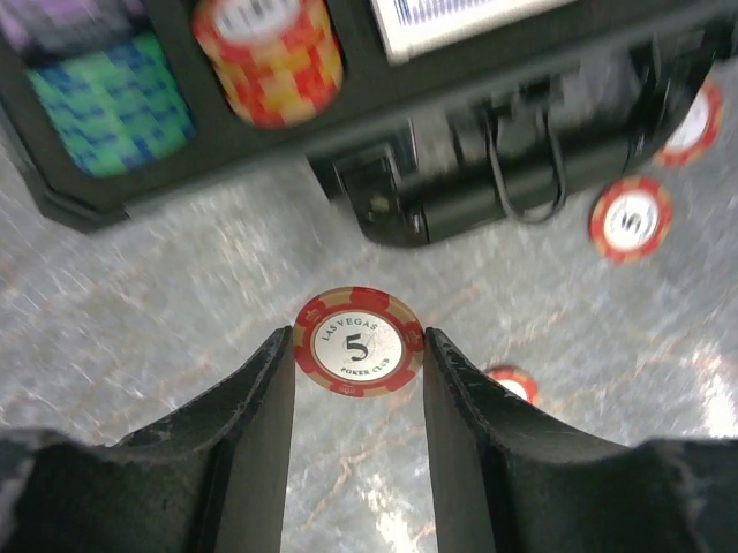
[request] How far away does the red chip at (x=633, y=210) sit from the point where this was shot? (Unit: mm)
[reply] 230 millimeters
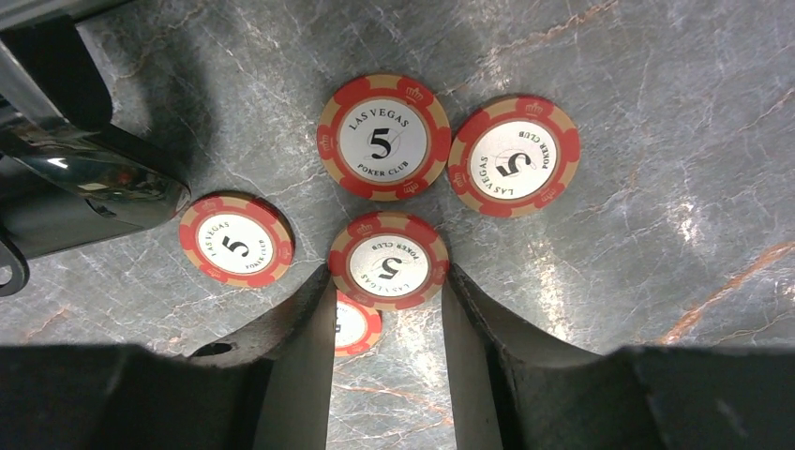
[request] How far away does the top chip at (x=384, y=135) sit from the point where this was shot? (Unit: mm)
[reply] 119 millimeters
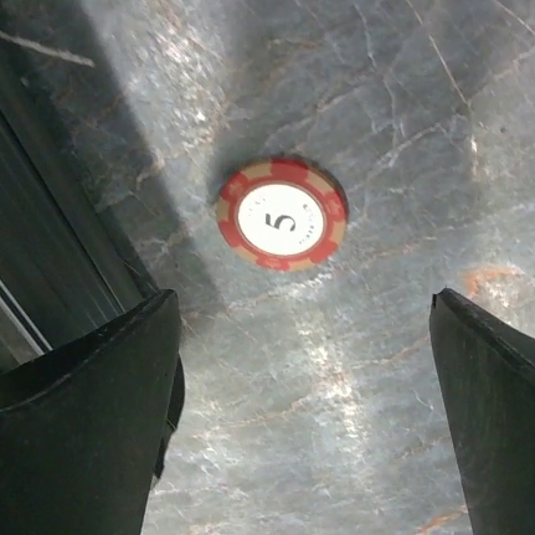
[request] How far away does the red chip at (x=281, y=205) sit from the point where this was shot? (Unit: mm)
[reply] 161 millimeters
